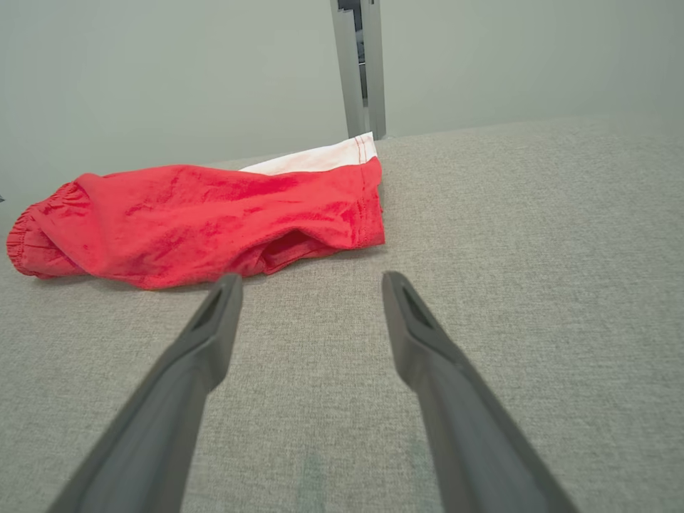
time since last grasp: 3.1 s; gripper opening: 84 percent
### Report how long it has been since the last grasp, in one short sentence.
It has been 3.1 s since the last grasp.

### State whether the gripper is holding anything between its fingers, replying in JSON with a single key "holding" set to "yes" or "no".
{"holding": "no"}

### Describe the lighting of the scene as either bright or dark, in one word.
Bright

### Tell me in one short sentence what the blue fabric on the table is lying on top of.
The fabric is red rather than blue, and it is lying on a grey textured surface.

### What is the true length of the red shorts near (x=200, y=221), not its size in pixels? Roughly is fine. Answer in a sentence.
The real-world length of the red shorts near (x=200, y=221) comes to approximately 0.31 m.

